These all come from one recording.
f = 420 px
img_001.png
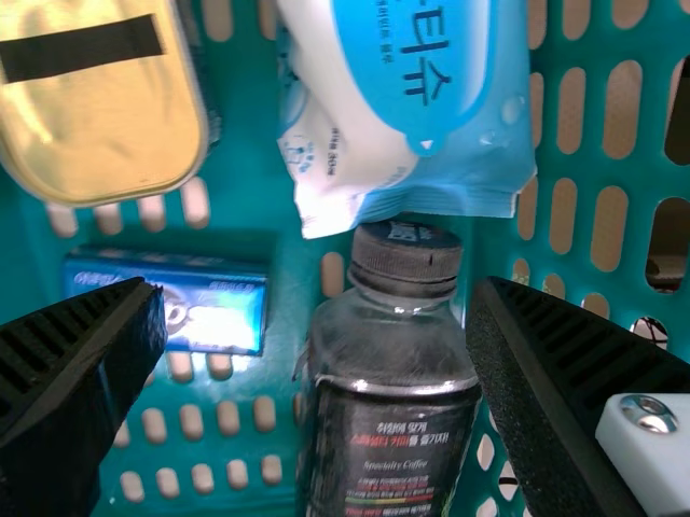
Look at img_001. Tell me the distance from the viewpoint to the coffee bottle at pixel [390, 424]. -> 140 mm
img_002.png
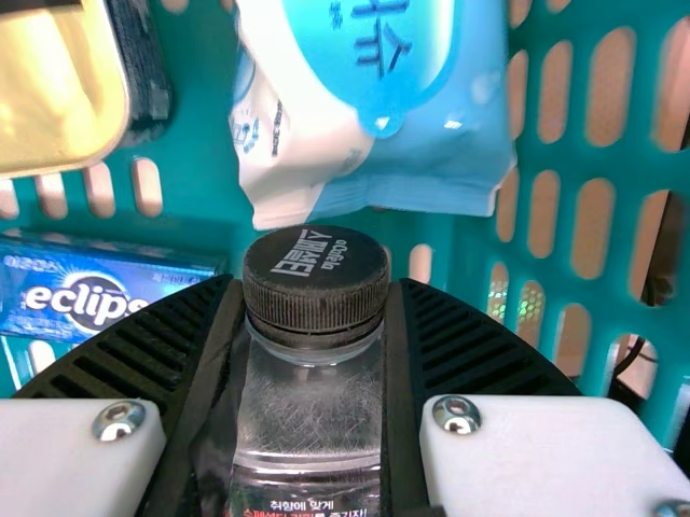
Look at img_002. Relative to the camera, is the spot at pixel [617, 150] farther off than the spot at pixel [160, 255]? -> No
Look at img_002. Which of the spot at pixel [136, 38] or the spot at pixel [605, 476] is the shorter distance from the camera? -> The spot at pixel [605, 476]
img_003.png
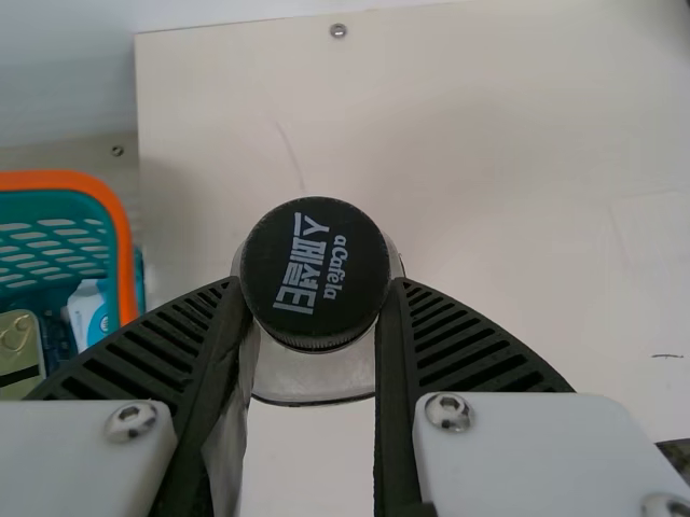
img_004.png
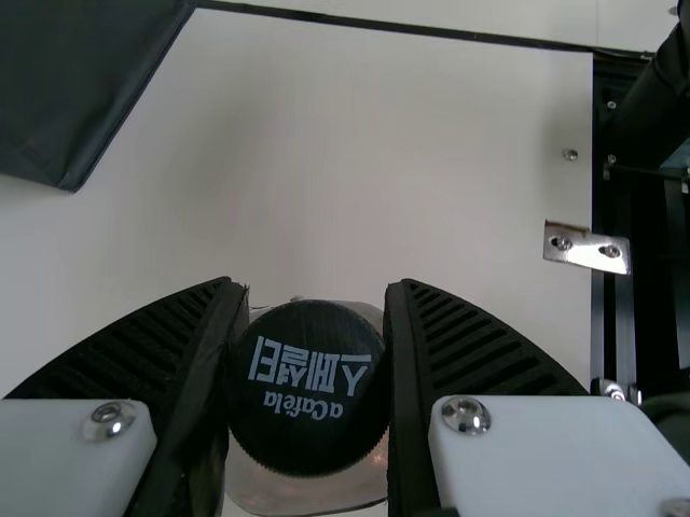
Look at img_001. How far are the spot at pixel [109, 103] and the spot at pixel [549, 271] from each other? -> 151 mm
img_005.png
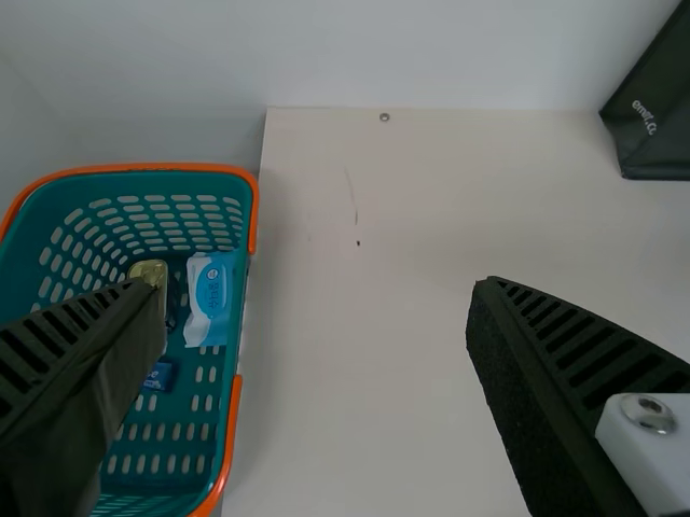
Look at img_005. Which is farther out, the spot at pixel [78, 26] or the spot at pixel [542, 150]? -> The spot at pixel [542, 150]
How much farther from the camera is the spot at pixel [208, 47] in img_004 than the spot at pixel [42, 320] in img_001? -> 397 mm
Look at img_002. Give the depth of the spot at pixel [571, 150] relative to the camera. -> 110 mm
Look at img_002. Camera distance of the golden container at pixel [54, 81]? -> 103 mm
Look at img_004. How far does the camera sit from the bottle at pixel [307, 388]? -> 95 mm
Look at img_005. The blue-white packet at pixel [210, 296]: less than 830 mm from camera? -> Yes
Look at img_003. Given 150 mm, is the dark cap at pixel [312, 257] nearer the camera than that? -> Yes
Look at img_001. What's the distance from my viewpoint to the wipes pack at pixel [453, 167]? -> 137 mm
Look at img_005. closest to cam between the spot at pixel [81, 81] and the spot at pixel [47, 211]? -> The spot at pixel [47, 211]
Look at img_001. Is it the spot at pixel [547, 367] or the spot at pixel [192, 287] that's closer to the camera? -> The spot at pixel [547, 367]
